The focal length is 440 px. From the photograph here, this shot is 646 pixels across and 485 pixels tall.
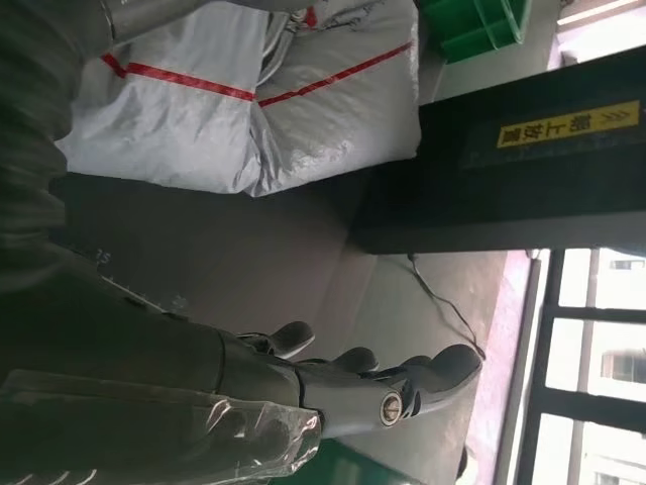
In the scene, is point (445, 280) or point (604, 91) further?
point (445, 280)

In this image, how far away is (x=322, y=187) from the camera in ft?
1.065

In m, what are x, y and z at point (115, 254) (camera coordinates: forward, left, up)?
(0.220, 0.100, -0.006)

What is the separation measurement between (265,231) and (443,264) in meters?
0.276

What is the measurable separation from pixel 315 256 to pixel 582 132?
0.195m

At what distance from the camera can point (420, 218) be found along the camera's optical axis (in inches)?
12.05

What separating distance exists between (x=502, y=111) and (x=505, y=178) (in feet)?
0.212

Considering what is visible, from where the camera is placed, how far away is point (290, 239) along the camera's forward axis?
0.995ft

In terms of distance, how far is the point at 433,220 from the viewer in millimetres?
296

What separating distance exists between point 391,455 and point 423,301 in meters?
0.160

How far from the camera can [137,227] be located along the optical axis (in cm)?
22.8

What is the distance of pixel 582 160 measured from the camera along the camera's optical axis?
0.245m

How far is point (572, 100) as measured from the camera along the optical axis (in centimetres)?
27.3

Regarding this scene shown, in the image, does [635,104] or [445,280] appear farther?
[445,280]

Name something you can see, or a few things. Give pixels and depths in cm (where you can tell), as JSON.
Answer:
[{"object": "column", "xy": [590, 173], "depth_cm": 23.6}, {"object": "package", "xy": [238, 111]}]

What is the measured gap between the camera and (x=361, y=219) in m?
0.346

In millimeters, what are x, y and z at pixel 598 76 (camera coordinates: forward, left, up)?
(270, -181, 110)

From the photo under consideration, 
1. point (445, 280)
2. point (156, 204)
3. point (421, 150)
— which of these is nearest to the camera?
point (156, 204)
